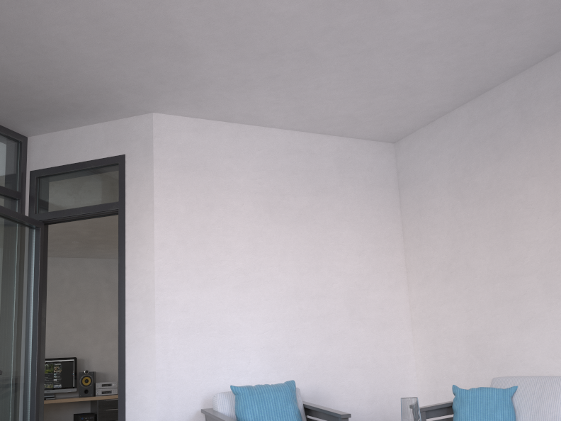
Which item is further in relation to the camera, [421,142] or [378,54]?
[421,142]

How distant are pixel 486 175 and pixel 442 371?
1643 mm

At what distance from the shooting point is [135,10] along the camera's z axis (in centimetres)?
355

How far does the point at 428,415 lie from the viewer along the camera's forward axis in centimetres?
416

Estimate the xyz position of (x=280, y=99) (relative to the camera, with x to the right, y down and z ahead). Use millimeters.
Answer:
(-2, -843, 4810)

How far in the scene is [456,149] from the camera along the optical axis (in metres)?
5.13

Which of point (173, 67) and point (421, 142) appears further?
point (421, 142)

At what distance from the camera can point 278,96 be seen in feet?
15.6

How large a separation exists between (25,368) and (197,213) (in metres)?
1.72

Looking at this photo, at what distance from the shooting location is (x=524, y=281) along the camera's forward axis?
174 inches

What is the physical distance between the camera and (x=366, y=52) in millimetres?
4147

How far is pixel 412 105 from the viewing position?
5049 millimetres

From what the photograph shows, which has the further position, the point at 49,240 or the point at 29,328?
the point at 49,240

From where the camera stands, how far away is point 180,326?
4.61 meters

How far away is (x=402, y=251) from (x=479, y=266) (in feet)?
3.14

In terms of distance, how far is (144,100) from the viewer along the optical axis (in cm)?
471

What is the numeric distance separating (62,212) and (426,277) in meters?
3.06

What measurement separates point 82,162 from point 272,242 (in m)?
1.65

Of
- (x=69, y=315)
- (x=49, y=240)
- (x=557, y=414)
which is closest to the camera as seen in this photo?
(x=557, y=414)

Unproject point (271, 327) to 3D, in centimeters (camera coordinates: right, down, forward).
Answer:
(-7, 92, 493)

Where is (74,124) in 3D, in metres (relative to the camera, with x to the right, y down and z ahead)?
(-1.65, -0.69, 5.08)

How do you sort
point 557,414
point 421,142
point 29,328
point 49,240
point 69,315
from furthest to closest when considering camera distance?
point 69,315
point 49,240
point 421,142
point 29,328
point 557,414

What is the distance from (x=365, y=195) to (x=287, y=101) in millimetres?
1263
